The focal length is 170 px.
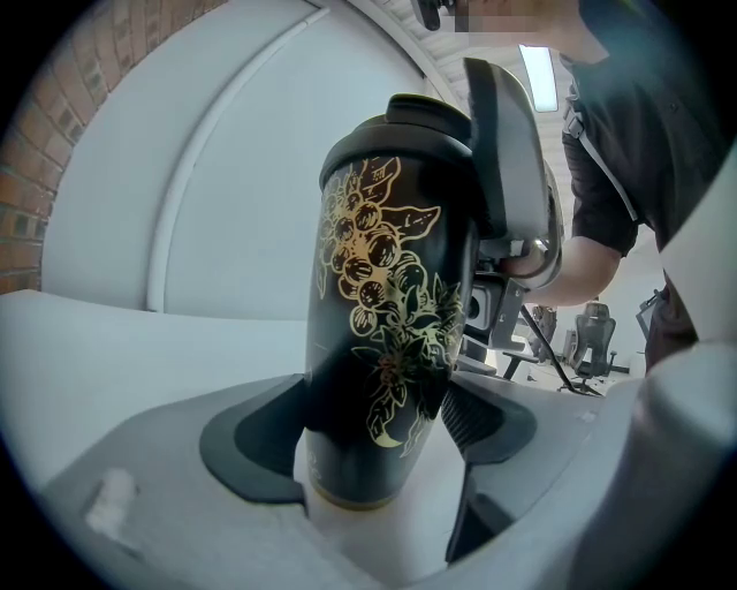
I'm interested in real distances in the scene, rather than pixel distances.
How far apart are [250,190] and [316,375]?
1.712 feet

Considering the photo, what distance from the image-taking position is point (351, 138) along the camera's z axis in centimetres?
7.2

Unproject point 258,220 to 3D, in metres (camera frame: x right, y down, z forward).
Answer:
(-0.303, -0.194, 0.407)

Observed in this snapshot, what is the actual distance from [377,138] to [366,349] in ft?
0.32

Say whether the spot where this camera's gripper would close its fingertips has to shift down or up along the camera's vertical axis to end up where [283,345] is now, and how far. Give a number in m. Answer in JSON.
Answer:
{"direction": "down", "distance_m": 0.049}

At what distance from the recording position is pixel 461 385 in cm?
8.1

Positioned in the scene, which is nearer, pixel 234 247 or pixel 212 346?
pixel 212 346

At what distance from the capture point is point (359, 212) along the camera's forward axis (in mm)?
71

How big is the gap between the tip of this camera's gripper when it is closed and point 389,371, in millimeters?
43

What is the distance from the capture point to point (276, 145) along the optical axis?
0.39m

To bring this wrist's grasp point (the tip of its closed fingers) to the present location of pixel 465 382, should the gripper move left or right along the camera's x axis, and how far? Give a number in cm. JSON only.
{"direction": "right", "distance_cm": 4.6}

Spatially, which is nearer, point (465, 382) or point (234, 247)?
point (465, 382)

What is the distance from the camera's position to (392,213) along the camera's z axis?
0.07m

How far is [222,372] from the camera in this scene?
0.557 feet

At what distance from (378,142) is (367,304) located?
74 mm

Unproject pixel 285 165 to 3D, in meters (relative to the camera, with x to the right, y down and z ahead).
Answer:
(-0.253, -0.378, 0.421)

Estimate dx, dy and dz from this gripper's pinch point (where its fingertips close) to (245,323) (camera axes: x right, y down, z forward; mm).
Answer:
(-303, 22, 250)

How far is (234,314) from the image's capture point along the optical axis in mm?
393

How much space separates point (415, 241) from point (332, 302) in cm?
4.4

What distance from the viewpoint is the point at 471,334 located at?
0.11m

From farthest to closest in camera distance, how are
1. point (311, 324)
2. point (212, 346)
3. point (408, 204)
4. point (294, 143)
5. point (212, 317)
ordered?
point (294, 143)
point (212, 317)
point (212, 346)
point (311, 324)
point (408, 204)

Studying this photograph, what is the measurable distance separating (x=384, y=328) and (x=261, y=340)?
12.72 inches

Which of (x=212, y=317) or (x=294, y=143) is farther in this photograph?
(x=294, y=143)

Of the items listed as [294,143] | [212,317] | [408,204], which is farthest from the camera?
[294,143]

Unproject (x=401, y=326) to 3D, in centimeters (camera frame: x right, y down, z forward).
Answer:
(1.3, 1.4, 6.9)

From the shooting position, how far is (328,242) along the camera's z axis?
0.08 m

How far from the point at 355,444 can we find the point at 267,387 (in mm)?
56
